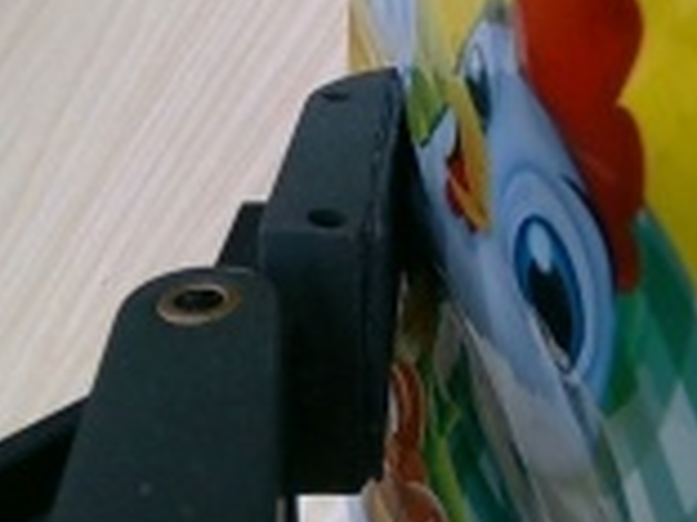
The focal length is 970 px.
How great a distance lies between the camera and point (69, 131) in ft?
1.019

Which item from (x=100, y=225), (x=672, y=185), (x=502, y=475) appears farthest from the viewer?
(x=100, y=225)

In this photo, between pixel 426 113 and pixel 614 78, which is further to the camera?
pixel 426 113

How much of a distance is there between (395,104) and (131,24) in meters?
0.236

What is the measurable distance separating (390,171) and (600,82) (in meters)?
0.035

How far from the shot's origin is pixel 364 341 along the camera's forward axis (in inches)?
3.26

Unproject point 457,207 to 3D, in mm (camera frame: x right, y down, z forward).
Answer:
(10, -5, 85)

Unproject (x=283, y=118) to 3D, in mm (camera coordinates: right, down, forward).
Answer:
(-16, -38, 255)

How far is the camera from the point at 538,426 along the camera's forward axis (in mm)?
76

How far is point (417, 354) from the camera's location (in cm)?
10.3

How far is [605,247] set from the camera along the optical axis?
61 millimetres

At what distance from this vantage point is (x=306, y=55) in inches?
10.23

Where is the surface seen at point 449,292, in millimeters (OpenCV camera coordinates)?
(10, 3, 91)

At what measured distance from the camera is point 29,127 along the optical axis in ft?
1.066

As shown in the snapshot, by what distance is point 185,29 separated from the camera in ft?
0.975

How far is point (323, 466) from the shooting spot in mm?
85

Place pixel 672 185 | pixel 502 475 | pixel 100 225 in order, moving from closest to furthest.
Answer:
pixel 672 185 → pixel 502 475 → pixel 100 225

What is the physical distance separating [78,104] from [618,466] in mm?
277

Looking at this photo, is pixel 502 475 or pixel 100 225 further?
pixel 100 225

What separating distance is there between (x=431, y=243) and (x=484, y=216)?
16mm

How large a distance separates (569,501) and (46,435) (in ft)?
0.129
